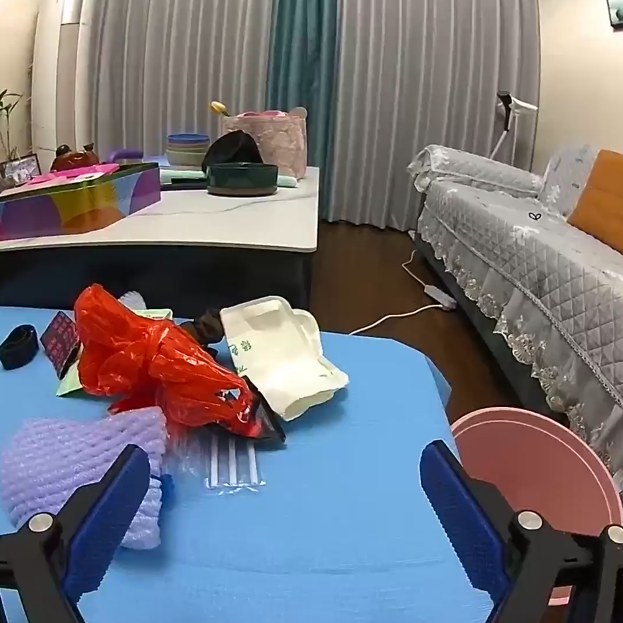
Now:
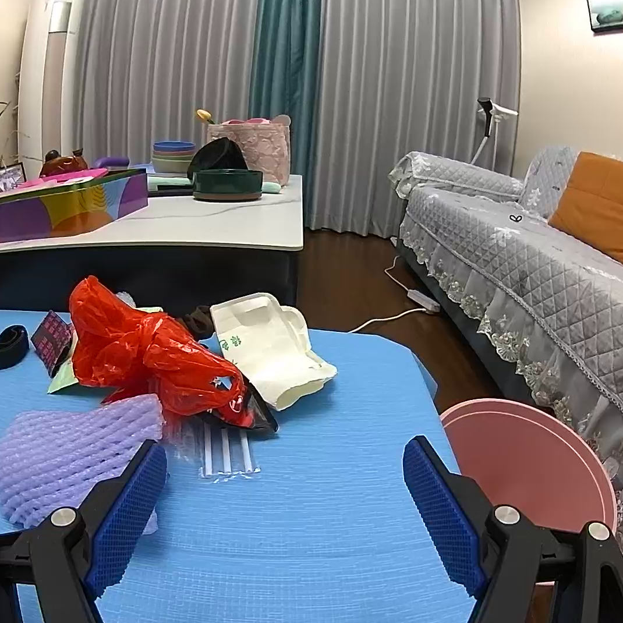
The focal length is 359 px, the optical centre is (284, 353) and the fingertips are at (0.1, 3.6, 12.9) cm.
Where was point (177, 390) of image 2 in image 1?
[183, 402]
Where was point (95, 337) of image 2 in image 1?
[100, 346]
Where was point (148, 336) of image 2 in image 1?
[154, 346]
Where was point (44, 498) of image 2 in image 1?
[49, 509]
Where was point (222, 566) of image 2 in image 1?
[224, 579]
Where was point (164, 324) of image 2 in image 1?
[170, 334]
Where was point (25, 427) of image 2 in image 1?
[31, 435]
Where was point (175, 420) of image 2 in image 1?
[181, 431]
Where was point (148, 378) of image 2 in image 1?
[154, 388]
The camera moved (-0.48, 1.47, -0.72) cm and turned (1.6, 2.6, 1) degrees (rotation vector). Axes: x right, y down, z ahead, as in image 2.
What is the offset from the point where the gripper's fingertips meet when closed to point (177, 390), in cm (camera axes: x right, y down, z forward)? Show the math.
In image 1: (183, 402)
Lens distortion: small
With the camera's turn undone = (183, 402) rotated by (-1.6, -2.6, -1) degrees = (166, 415)
Parallax in y = 415 − 390 = 25 px
Pixels from centre = 415 − 353 = 62 px
Depth = (focal length × move down − pixels from centre × move ahead) ÷ parallax = (359 × 1.47 − 62 × (-0.72)) ÷ 25 = (527.73 − (-44.64)) ÷ 25 = 572.37 ÷ 25 = 22.9 cm
Right of the camera ≈ -7.0 cm
Down from the camera ≈ 2.5 cm
Offset = (right, down, depth) − fingertips = (-7.0, 2.5, 22.9) − (0.1, 3.6, 12.9) = (-7.1, -1.1, 10.0) cm
If I closed now, would that point be between the fingertips? no
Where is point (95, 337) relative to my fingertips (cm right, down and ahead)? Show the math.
In image 1: (100, 346)
Lens distortion: too large to triangulate
Depth ≈ 23.0 cm
Right of the camera ≈ -13.4 cm
Down from the camera ≈ -1.1 cm
Offset = (right, down, depth) − fingertips = (-13.4, -1.1, 23.0) − (0.1, 3.6, 12.9) = (-13.5, -4.7, 10.1) cm
If I closed now, would that point be between the fingertips? no
